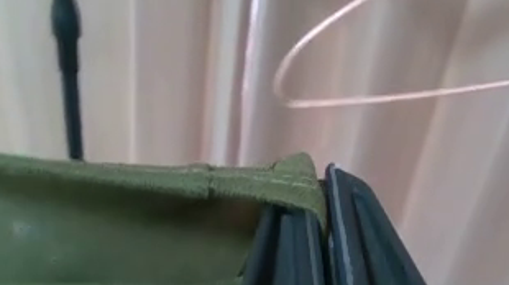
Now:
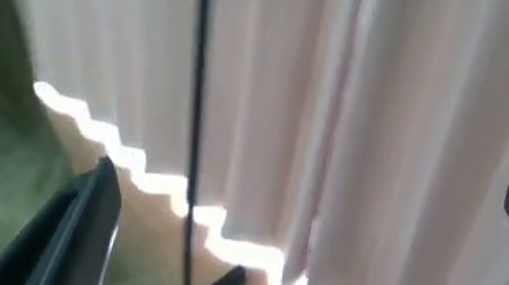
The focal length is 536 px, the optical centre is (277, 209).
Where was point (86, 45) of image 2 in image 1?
out of view
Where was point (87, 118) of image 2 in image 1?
out of view
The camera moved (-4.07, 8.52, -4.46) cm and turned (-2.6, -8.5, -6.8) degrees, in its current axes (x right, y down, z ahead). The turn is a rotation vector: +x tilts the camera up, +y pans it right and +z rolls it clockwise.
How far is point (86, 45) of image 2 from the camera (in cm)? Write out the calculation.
Same point in image 1: out of view, so can't triangulate
Depth ≈ 132.2 cm
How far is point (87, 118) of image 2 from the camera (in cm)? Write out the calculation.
Same point in image 1: out of view, so can't triangulate
Depth ≈ 149.3 cm
